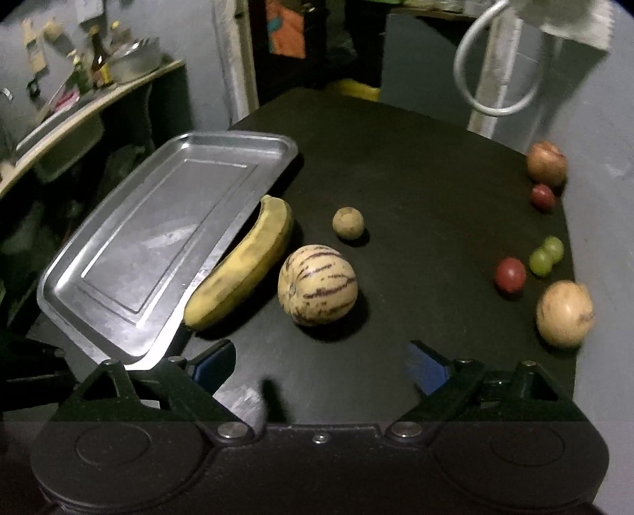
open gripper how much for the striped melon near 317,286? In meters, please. 0.053 meters
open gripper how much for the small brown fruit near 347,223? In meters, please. 0.026 meters
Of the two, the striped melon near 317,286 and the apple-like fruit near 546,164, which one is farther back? the apple-like fruit
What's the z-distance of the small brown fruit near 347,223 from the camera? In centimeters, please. 23.9 centimeters
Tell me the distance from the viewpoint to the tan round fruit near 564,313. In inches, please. 6.4 inches
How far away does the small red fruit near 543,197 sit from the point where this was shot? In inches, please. 10.7 inches
